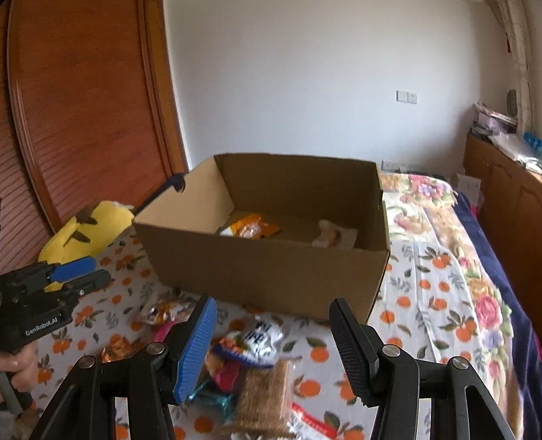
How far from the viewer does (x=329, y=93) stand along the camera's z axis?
170.2 centimetres

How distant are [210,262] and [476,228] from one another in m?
1.07

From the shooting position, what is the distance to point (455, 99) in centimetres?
139.1

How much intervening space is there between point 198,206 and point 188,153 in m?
2.09

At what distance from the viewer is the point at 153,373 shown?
0.192 feet

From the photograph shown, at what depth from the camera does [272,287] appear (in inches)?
10.54

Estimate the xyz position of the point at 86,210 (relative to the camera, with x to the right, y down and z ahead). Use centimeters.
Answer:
(-56.8, -4.1, 60.7)

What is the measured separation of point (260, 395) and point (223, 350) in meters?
0.06

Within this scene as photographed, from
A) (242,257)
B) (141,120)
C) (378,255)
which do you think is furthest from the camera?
(141,120)

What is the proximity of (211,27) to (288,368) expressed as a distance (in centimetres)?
227.1

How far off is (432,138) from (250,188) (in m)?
1.89

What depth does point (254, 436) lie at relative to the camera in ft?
0.50

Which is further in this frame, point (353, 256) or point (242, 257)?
point (242, 257)

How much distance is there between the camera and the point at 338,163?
0.40 metres

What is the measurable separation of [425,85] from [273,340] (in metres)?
2.05

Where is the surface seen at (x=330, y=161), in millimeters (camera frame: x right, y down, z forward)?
(99, -99, 400)

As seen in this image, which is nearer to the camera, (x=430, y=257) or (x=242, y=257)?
(x=242, y=257)

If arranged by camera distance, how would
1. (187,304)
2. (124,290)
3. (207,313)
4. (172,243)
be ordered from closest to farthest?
(207,313) → (172,243) → (187,304) → (124,290)

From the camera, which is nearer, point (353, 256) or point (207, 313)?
point (207, 313)

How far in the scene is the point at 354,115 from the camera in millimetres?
1748

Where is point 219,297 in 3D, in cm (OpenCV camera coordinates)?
(-7.0, 10.3, 31.7)

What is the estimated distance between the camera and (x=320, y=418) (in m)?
0.18

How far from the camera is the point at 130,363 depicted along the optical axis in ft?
0.20
